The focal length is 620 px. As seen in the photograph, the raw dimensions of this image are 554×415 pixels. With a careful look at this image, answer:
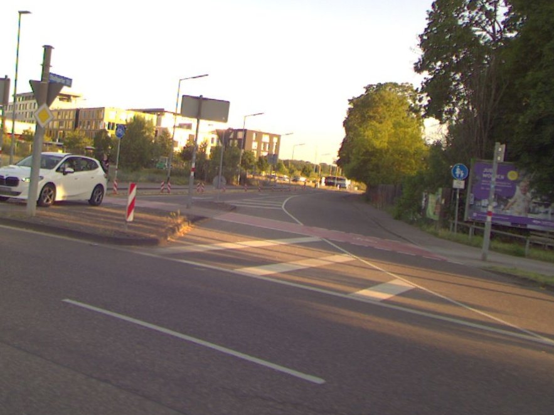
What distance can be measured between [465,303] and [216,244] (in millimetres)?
5503

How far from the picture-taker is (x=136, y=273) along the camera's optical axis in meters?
8.74

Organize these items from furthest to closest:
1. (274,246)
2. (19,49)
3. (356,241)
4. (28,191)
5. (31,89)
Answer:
(19,49)
(356,241)
(28,191)
(274,246)
(31,89)

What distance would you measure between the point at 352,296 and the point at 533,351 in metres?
2.77

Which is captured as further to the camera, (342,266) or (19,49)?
(19,49)

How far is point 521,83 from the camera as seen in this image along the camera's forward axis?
1032 inches

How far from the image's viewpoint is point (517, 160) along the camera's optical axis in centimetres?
2982

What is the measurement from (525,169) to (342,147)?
45.9 metres

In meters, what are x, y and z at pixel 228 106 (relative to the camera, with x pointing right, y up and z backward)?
(-1.88, 3.73, -23.56)

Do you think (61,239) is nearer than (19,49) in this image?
Yes

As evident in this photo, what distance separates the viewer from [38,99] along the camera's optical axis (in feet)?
43.2

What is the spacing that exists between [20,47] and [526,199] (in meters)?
24.7

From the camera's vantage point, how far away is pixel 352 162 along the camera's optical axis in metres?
64.2

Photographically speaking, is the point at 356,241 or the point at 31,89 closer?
the point at 31,89

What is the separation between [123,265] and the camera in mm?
9331

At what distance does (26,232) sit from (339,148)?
64.3 metres

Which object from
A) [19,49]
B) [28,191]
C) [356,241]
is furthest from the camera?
[19,49]

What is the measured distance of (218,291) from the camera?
8325mm

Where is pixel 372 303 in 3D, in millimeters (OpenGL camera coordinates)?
(1358, -1337, -9344)

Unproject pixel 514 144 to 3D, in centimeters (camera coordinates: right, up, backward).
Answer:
(1030, 270, -2859)

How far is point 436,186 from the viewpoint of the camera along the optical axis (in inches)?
1240

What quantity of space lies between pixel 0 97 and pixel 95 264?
1856 centimetres

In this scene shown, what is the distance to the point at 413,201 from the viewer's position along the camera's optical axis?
1461 inches
